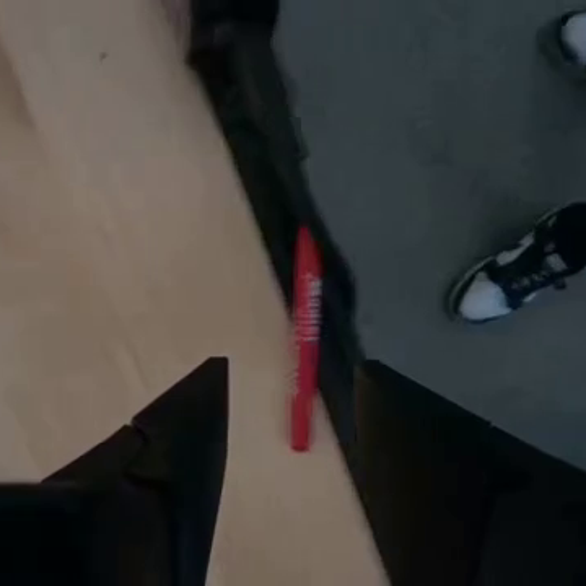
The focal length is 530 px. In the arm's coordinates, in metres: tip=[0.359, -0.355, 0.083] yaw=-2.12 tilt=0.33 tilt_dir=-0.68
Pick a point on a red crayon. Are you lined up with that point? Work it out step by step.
Red crayon: at (301, 332)
Going straight down, the gripper lands at: (270, 344)
Gap right in the image ≈ 0.011 m
Gap up in the image ≈ 0.005 m
Image right, in the arm's axes = (cos(yaw), sin(yaw)) = (cos(-2.12), sin(-2.12)) = (-0.522, -0.853)
Image up, in the arm's axes = (-sin(yaw), cos(yaw)) = (0.853, -0.522)
Move = gap right · image right + gap up · image up = 0.011 · (-0.522, -0.853) + 0.005 · (0.853, -0.522) = (-0.001, -0.012) m
Target = tip + move = (0.359, -0.355) + (-0.001, -0.012) = (0.358, -0.367) m
Length of the move = √((-0.001)² + (-0.012)²) = 0.012 m
Lined up (within 0.02 m)? 0.012 < 0.02, so yes
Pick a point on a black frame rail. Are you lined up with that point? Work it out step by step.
Black frame rail: at (266, 147)
Going straight down, the gripper lands at: (270, 344)
Gap right in the image ≈ -0.002 m
Gap up in the image ≈ 0.070 m
Image right, in the arm's axes = (cos(yaw), sin(yaw)) = (cos(-2.12), sin(-2.12)) = (-0.522, -0.853)
Image up, in the arm's axes = (-sin(yaw), cos(yaw)) = (0.853, -0.522)
Move = gap right · image right + gap up · image up = -0.002 · (-0.522, -0.853) + 0.070 · (0.853, -0.522) = (0.061, -0.035) m
Target = tip + move = (0.359, -0.355) + (0.061, -0.035) = (0.420, -0.390) m
Length of the move = √(0.061² + (-0.035)²) = 0.070 m
Lined up (within 0.02 m)? 0.070 ≥ 0.02, so no
